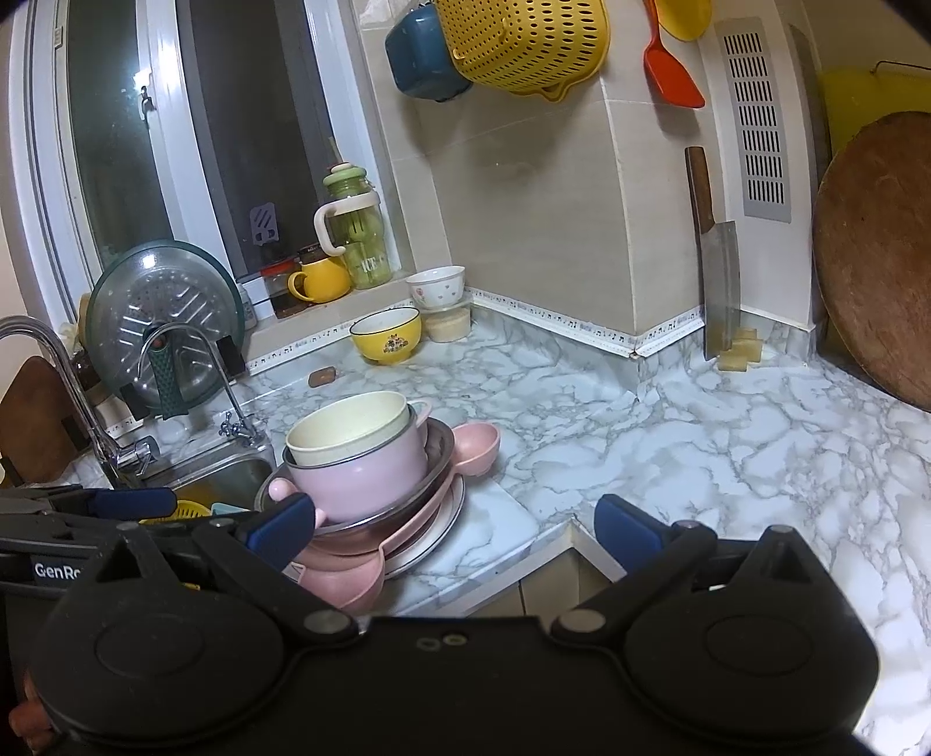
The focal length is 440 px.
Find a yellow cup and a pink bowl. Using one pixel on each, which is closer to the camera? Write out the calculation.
Yellow cup: pixel (327, 279), depth ≈ 77.4 cm
Pink bowl: pixel (354, 489), depth ≈ 32.2 cm
Compare the depths: 32.2 < 77.4
Closer to the camera: pink bowl
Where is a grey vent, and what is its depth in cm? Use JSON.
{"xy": [751, 82], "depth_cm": 36.2}
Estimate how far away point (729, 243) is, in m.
0.50
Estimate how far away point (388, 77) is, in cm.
66.1
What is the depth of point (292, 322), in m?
0.77
